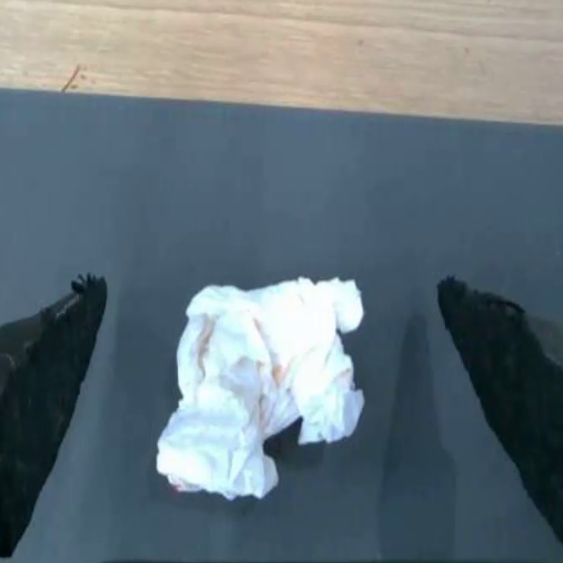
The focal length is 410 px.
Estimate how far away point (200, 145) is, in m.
0.15
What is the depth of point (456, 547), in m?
0.11
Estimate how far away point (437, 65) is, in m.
0.17
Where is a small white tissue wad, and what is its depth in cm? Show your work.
Pixel: (262, 361)
Opposite edges: (180, 388), (355, 388)
Apparent size = 355 - 180 = 175 px
Physical size ≈ 4.4 cm
Depth = focal length * physical size / apparent size = 410 * 4.4 / 175 = 10.3 cm
